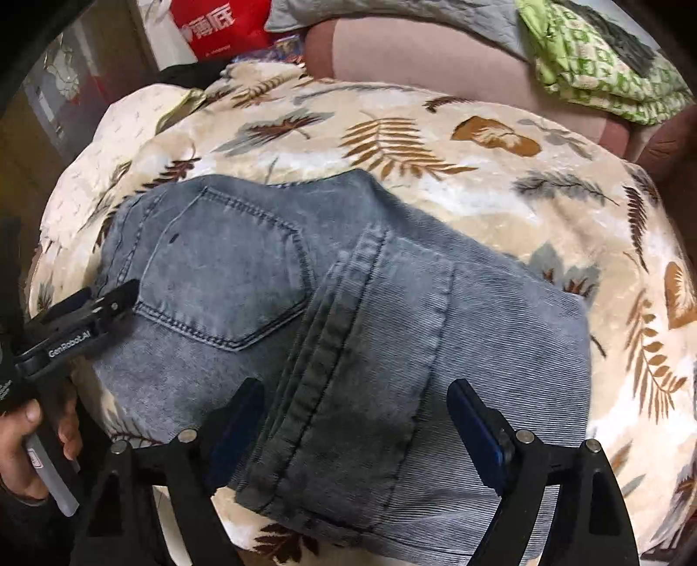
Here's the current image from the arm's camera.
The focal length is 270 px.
A string stretched from the spot at (272, 236) to the spot at (303, 265) would measure 33 millimeters.
Of the spot at (272, 236) and the spot at (298, 521), the one with the larger depth is the spot at (272, 236).
Looking through the camera, the spot at (280, 436) is about 123 millimeters away.
The depth at the spot at (482, 240) is 192 millimeters.
The spot at (283, 263) lies at roughly 172 millimeters from the camera.
The direct distance between the spot at (482, 240) and the spot at (298, 521) works out to 225 millimeters.
Along the camera's viewing axis, the spot at (303, 265) is 172 millimeters out.
The distance between the camera and the spot at (444, 448) comes out to 122 millimeters.
